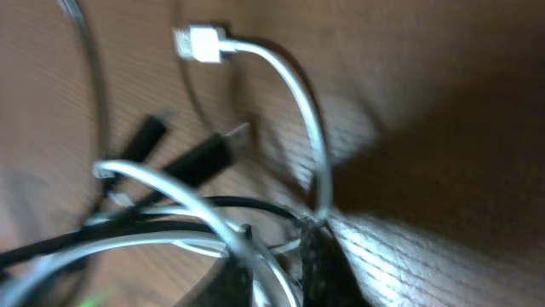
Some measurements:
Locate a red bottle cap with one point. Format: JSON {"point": null}
How much larger is the depth of the spot at 147,75 than that of the spot at 274,242, in millimeters? Format: JSON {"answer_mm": 28}
Locate the white plug with one point. Format: JSON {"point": [200, 43]}
Which object, the spot at 172,109 or the spot at 43,215, has more distance to the camera? Format: JSON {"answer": "spot at 43,215"}
